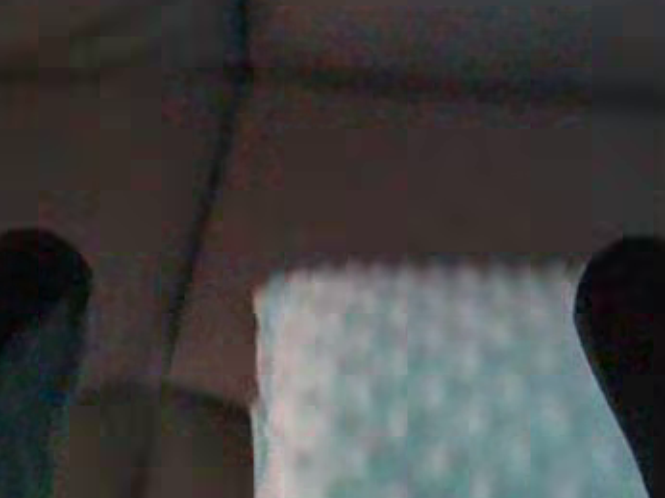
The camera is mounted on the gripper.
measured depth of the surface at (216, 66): 21.9 inches
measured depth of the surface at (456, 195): 18.5 inches
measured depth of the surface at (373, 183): 18.9 inches
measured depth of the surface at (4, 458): 2.8 inches
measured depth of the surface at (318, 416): 12.0 inches
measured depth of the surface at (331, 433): 11.7 inches
